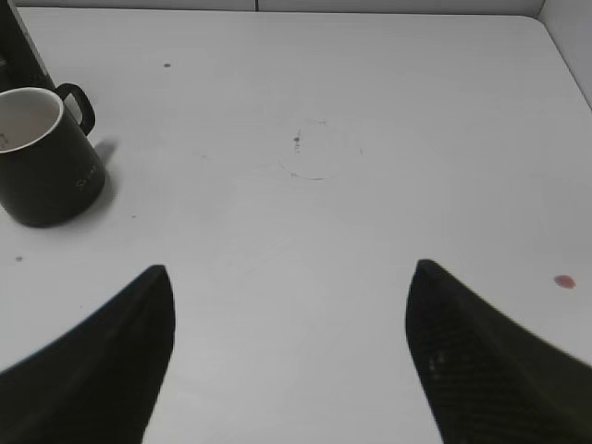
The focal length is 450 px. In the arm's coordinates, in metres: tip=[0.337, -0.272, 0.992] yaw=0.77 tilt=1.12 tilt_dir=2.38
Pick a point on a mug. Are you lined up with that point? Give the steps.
Mug: pixel (52, 171)
Where the gripper would land, going straight down: below the picture
Offset right in the picture ~ -0.197 m
Offset up in the picture ~ 0.196 m
Picture right, in the arm's axes = (cos(yaw), sin(yaw)) = (cos(0.77), sin(0.77)) = (0.718, 0.696)
Picture up, in the arm's axes = (-sin(yaw), cos(yaw)) = (-0.696, 0.718)
Move = offset right * picture right + offset up * picture up = -0.197 * (0.718, 0.696) + 0.196 * (-0.696, 0.718) = (-0.278, 0.004) m
Goal = tip + move = (0.337, -0.272) + (-0.278, 0.004) = (0.059, -0.268) m
Length of the move = sqrt((-0.278)**2 + 0.004**2) = 0.278 m
Lined up (within 0.02 m)? 0.278 >= 0.02, so no
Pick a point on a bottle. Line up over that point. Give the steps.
Bottle: pixel (23, 68)
Where the gripper would land, going straight down: below the picture
Offset right in the picture ~ -0.265 m
Offset up in the picture ~ 0.330 m
Picture right, in the arm's axes = (cos(yaw), sin(yaw)) = (cos(0.77), sin(0.77)) = (0.718, 0.696)
Picture up, in the arm's axes = (-sin(yaw), cos(yaw)) = (-0.696, 0.718)
Move = offset right * picture right + offset up * picture up = -0.265 * (0.718, 0.696) + 0.330 * (-0.696, 0.718) = (-0.420, 0.053) m
Goal = tip + move = (0.337, -0.272) + (-0.420, 0.053) = (-0.083, -0.219) m
Length of the move = sqrt((-0.420)**2 + 0.053**2) = 0.423 m
Lined up before moving (within 0.02 m)? 0.423 >= 0.02, so no
